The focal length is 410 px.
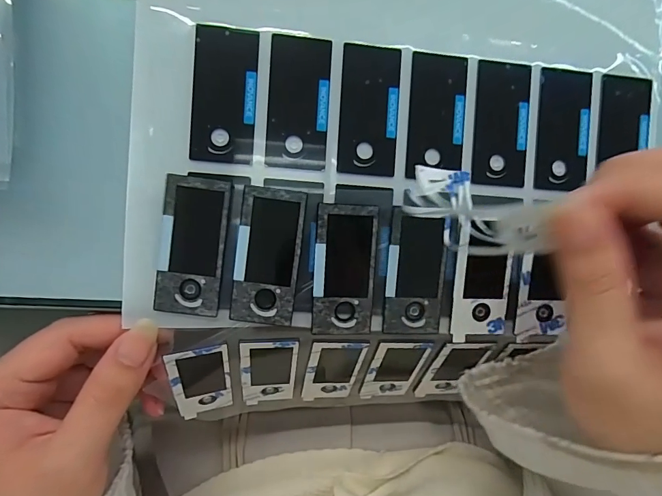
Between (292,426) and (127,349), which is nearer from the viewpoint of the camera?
(127,349)

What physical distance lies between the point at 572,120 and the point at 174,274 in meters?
0.20

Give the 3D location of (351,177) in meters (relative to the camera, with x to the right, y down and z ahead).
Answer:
(0.009, -0.033, 0.190)

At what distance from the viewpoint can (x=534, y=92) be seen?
0.20 m

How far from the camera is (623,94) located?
0.20 m

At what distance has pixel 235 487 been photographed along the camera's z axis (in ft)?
0.86

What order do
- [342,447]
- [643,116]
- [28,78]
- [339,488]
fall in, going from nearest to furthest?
[28,78], [643,116], [339,488], [342,447]

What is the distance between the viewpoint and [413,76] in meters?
0.19

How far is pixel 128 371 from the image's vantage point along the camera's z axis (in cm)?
17.5

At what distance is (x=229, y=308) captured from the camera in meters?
0.18

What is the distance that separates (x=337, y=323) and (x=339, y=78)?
0.371ft

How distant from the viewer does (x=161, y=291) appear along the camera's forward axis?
17.7 centimetres

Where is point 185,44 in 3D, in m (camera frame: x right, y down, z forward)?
(-0.064, -0.089, 0.179)

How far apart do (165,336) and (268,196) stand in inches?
3.17

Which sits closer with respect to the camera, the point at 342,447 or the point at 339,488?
the point at 339,488

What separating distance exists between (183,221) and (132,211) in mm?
22

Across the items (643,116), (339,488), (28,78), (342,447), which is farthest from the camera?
(342,447)

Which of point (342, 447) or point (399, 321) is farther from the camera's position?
point (342, 447)

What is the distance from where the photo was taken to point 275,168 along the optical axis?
185 millimetres

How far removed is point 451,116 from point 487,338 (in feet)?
0.36

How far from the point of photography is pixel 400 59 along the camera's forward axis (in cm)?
19.1

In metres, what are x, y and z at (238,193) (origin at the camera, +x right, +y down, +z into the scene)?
(-0.040, -0.024, 0.177)

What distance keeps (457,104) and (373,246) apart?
0.08m
